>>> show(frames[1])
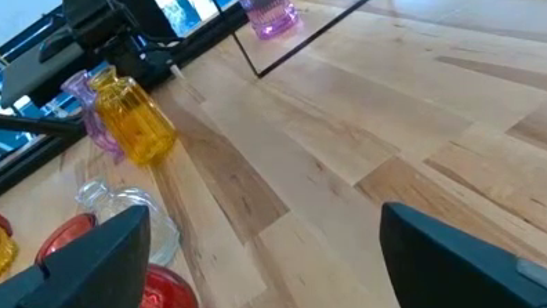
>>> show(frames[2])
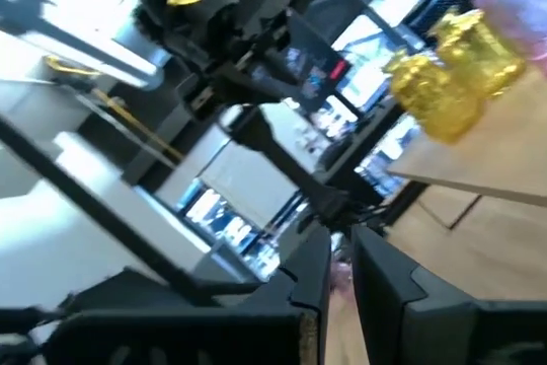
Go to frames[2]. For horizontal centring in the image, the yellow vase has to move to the left.
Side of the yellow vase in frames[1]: left.
